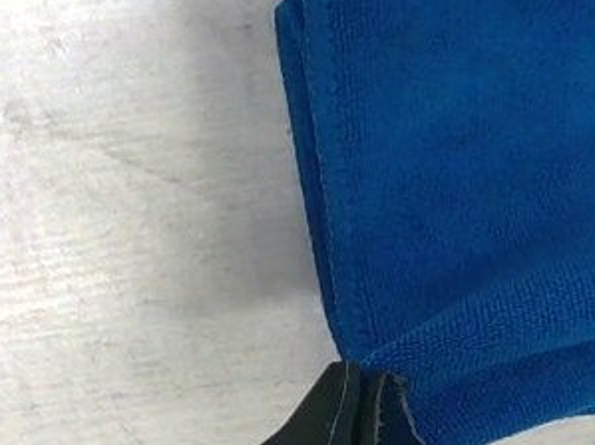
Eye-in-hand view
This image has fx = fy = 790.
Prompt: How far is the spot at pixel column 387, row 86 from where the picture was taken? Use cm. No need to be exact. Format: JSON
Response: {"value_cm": 19}

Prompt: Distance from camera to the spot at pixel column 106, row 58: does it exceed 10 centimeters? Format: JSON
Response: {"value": true}

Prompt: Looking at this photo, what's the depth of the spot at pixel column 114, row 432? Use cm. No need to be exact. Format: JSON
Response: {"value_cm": 22}

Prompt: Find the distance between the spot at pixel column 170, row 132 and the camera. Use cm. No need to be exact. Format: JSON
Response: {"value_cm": 20}

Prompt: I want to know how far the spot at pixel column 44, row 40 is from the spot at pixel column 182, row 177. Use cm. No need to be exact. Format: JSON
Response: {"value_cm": 4}

